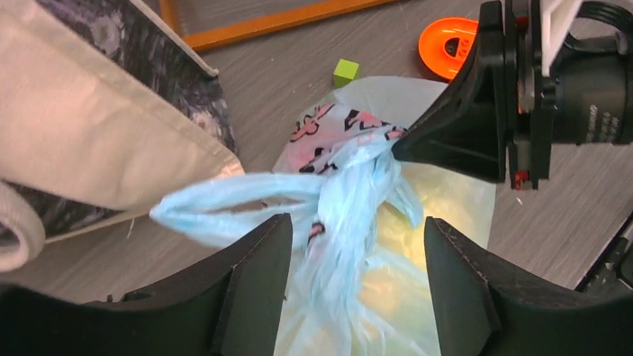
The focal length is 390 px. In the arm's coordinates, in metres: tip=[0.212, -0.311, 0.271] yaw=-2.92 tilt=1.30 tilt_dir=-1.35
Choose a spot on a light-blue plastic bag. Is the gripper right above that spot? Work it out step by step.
Light-blue plastic bag: pixel (378, 307)
Where the gripper would land: (358, 302)
Error right in the image ≈ 0.015 m
Error up in the image ≈ -0.014 m
Image right, in the arm's axes = (cos(yaw), sin(yaw)) = (cos(-2.92), sin(-2.92)) = (-0.976, -0.220)
Image up, in the arm's axes = (-sin(yaw), cos(yaw)) = (0.220, -0.976)
Move = error right · image right + error up · image up = 0.015 · (-0.976, -0.220) + (-0.014) · (0.220, -0.976) = (-0.018, 0.010) m
New position = tip + move = (0.212, -0.311) + (-0.018, 0.010) = (0.194, -0.301) m
Length of the move = √((-0.018)² + 0.010²) = 0.021 m
Lined up (within 0.02 m)? 0.021 ≥ 0.02, so no
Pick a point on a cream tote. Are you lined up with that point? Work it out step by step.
Cream tote: pixel (107, 132)
Where the gripper would land: (358, 302)
Error right in the image ≈ -0.182 m
Error up in the image ≈ 0.098 m
Image right, in the arm's axes = (cos(yaw), sin(yaw)) = (cos(-2.92), sin(-2.92)) = (-0.976, -0.220)
Image up, in the arm's axes = (-sin(yaw), cos(yaw)) = (0.220, -0.976)
Move = error right · image right + error up · image up = -0.182 · (-0.976, -0.220) + 0.098 · (0.220, -0.976) = (0.199, -0.056) m
New position = tip + move = (0.212, -0.311) + (0.199, -0.056) = (0.411, -0.367) m
Length of the move = √(0.199² + (-0.056)²) = 0.207 m
Lined up (within 0.02 m)? 0.207 ≥ 0.02, so no
